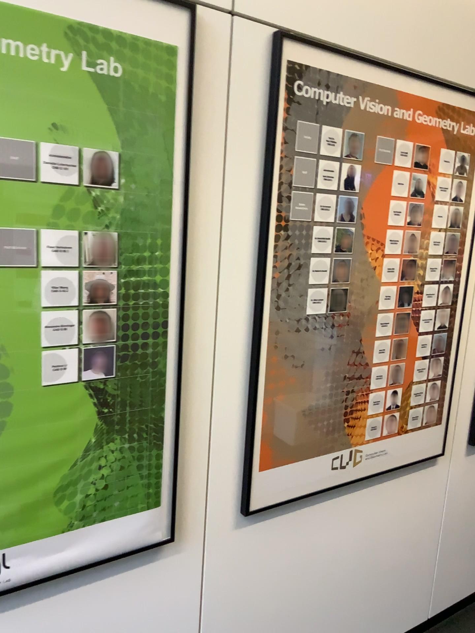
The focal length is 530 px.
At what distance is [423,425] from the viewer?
1.93 m

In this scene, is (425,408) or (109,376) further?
(425,408)

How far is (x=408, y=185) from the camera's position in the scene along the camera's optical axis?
165 cm

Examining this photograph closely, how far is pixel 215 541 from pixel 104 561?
332mm

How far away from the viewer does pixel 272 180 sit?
1358 mm

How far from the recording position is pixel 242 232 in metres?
1.36

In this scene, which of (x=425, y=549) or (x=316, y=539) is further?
(x=425, y=549)

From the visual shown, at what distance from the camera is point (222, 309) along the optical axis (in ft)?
4.49

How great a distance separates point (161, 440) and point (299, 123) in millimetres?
887

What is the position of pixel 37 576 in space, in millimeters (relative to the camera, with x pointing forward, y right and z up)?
(1203, -457, -611)

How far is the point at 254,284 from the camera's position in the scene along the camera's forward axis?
4.59ft

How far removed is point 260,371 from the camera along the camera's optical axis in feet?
4.77

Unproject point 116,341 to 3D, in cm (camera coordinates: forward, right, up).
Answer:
(120, -27, -7)

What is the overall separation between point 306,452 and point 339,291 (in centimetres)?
50

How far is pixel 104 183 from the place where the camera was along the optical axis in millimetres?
1117

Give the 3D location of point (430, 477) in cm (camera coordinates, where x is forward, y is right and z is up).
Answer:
(204, 75, -65)

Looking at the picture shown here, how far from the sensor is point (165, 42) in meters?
1.14

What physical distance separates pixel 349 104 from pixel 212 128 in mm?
431

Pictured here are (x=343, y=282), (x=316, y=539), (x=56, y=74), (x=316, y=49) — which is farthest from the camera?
(x=316, y=539)

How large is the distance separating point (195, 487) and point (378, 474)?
0.75m

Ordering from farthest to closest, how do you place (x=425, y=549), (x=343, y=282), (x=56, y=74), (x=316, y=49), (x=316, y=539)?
(x=425, y=549), (x=316, y=539), (x=343, y=282), (x=316, y=49), (x=56, y=74)

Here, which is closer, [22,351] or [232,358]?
[22,351]

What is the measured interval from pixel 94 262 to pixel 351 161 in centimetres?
80
